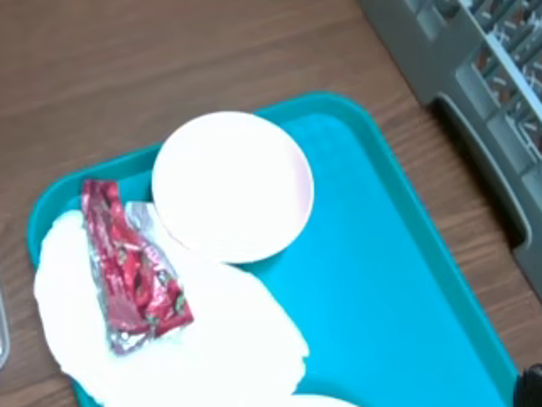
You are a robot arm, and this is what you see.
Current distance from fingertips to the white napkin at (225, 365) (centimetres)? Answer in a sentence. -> The fingertips are 30.7 centimeters from the white napkin at (225, 365).
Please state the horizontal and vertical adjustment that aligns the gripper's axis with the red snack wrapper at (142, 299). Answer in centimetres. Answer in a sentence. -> The in-plane displacement from the gripper axis to the red snack wrapper at (142, 299) amounts to 7.9 centimeters left and 16.7 centimeters down.
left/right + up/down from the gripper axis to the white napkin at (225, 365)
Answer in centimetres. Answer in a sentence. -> The sideways and vertical offset from the gripper's axis to the white napkin at (225, 365) is 2.1 centimeters left and 21.0 centimeters down.
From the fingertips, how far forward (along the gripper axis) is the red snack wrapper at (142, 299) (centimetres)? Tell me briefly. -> 24.3 centimeters from the fingertips.
